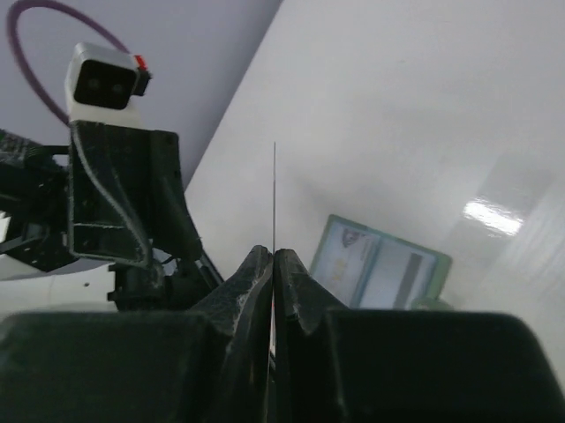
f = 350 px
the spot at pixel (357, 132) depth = 45.2 centimeters
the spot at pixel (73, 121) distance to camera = 25.0 centimeters
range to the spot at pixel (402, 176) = 38.7 centimeters
